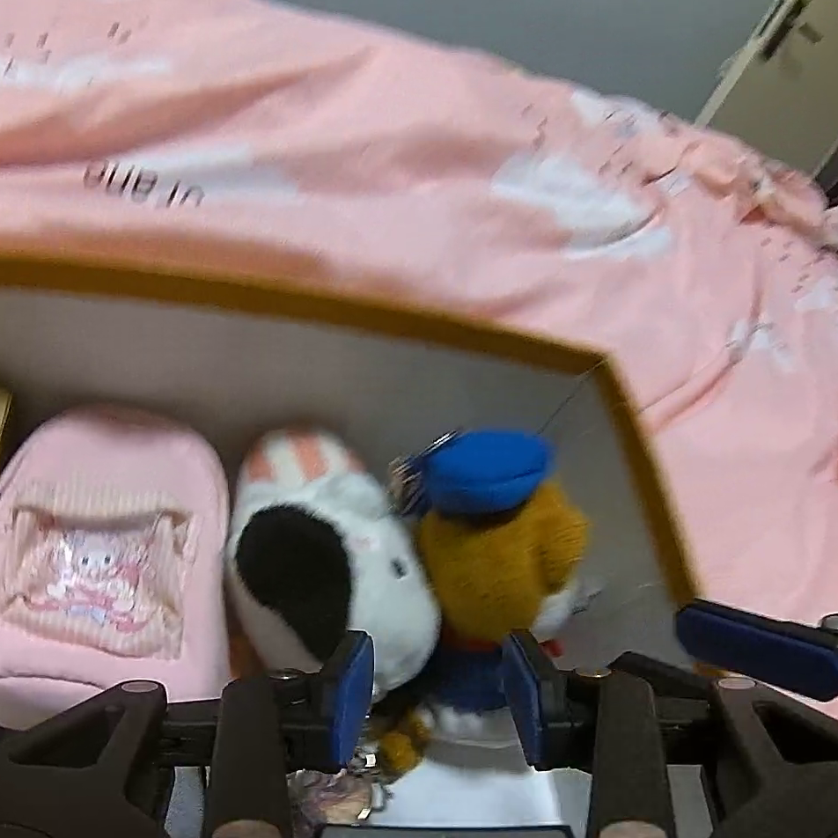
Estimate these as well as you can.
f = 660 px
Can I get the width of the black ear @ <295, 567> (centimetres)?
Approx. 4.3 centimetres
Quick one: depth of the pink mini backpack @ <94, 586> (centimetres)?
Approx. 18.7 centimetres
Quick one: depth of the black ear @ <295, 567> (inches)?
Approx. 7.7 inches
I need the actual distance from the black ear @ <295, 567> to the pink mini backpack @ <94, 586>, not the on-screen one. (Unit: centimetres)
Approx. 6.7 centimetres
